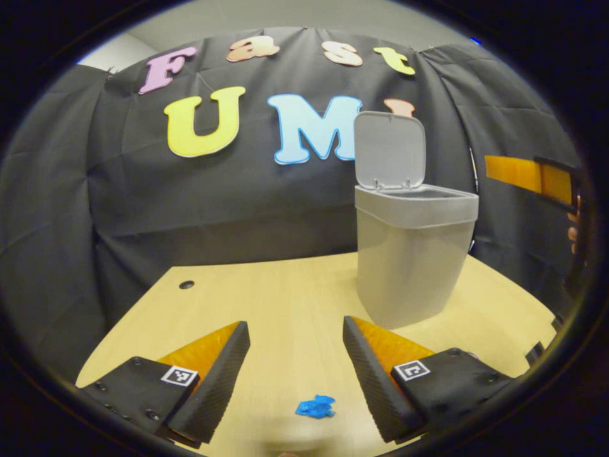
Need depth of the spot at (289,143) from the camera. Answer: It's about 0.686 m away.
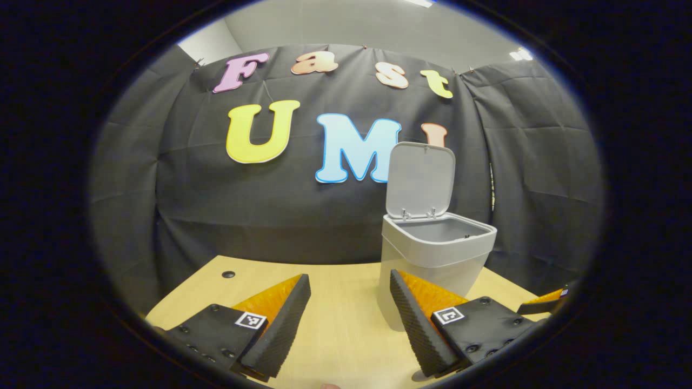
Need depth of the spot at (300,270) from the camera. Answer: It's about 0.658 m away.
